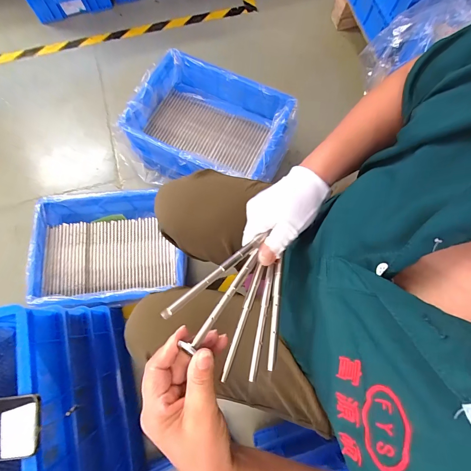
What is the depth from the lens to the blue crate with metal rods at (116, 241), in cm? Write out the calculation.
Opposite edges: (27, 260), (187, 259)
True span parallel to the image plane ≈ 46.8 cm
Span in the image = √((187 - 27)² + (260 - 259)²) = 160 px
Focal length ≈ 280 px
Depth = focal length × true span / span in the image = 280 × 46.8 / 160 = 81.9 cm
